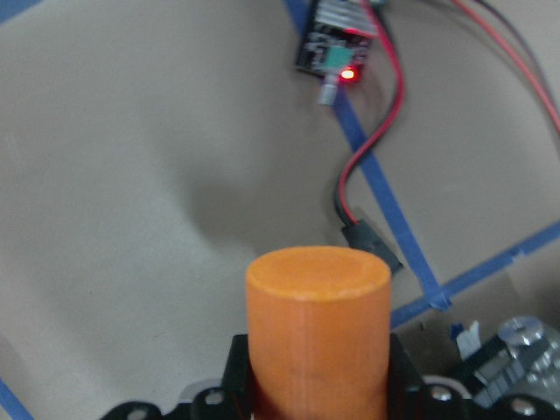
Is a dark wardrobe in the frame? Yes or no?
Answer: No.
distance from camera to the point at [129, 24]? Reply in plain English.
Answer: The range from the camera to the point at [129, 24] is 0.198 metres.
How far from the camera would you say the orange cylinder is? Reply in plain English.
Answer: From the viewpoint of this photo, the orange cylinder is 0.123 metres away.
